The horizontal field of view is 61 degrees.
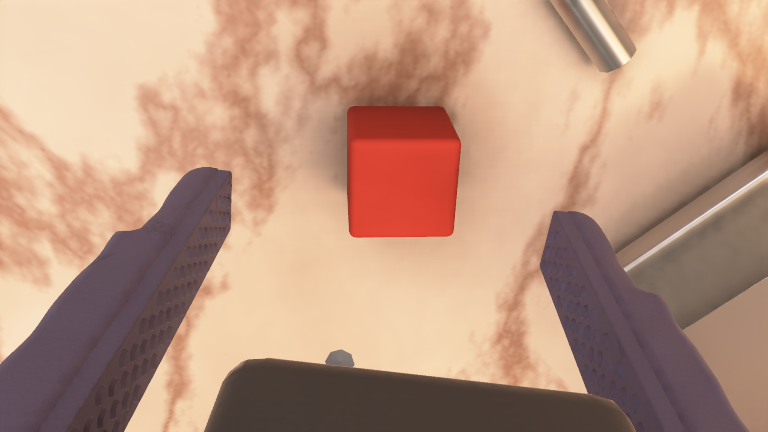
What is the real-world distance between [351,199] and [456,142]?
32 mm

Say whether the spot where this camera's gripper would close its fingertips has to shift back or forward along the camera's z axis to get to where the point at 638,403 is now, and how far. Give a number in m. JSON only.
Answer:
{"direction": "back", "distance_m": 0.063}

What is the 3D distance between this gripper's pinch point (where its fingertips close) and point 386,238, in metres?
0.052

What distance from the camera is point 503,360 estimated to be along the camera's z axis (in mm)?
249

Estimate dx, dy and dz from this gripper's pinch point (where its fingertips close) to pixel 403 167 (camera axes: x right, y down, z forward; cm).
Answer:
(0.4, -1.4, 0.7)

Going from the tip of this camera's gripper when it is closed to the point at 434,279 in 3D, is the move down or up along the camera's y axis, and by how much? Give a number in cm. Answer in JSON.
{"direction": "down", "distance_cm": 2.1}

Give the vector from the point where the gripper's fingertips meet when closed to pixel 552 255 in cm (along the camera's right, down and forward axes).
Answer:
(4.0, 0.9, -0.8)

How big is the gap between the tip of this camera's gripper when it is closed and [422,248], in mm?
56

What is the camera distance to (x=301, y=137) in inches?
7.93

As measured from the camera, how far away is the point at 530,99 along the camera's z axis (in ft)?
0.659

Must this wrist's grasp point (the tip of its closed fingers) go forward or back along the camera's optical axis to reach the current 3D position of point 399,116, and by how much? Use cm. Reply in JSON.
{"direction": "forward", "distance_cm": 2.0}

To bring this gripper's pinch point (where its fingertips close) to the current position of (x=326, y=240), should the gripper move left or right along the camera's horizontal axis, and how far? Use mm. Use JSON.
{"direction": "left", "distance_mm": 21}

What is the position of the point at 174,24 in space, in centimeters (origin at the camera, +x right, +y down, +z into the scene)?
(-5.8, -5.3, 18.3)

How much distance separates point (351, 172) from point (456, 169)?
0.028m

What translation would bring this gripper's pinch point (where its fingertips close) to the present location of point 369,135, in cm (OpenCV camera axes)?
(-0.5, -2.2, 0.6)

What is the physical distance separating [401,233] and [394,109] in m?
0.038

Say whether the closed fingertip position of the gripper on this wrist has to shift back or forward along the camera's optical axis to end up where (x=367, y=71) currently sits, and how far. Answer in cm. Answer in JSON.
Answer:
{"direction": "forward", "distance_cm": 2.5}

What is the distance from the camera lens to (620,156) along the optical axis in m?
0.212

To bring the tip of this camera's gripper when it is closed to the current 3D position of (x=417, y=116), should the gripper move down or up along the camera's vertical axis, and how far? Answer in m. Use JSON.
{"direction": "up", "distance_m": 0.030}

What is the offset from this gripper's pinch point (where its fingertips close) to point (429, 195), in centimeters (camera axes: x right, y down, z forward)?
(1.1, -0.7, 1.1)
